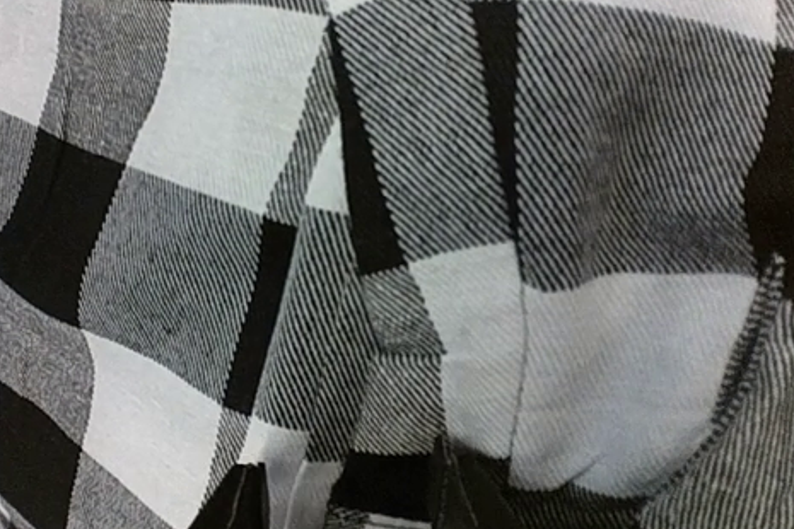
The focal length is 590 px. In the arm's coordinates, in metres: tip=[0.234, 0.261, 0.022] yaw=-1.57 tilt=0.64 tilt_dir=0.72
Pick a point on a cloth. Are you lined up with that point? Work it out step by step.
Cloth: pixel (301, 132)
Going straight down, the gripper lands at: (344, 489)
Offset right in the image: about -0.010 m
Offset up in the image: about 0.062 m
Image right, in the arm's axes = (cos(yaw), sin(yaw)) = (cos(-1.57), sin(-1.57)) = (0.001, -1.000)
Image up, in the arm's axes = (-sin(yaw), cos(yaw)) = (1.000, 0.001)
Move = offset right * image right + offset up * image up = -0.010 * (0.001, -1.000) + 0.062 * (1.000, 0.001) = (0.062, 0.010) m
New position = tip + move = (0.234, 0.261) + (0.062, 0.010) = (0.296, 0.271) m
Distance to move = sqrt(0.062^2 + 0.010^2) = 0.063 m
Lined up (within 0.02 m)? 0.063 >= 0.02, so no
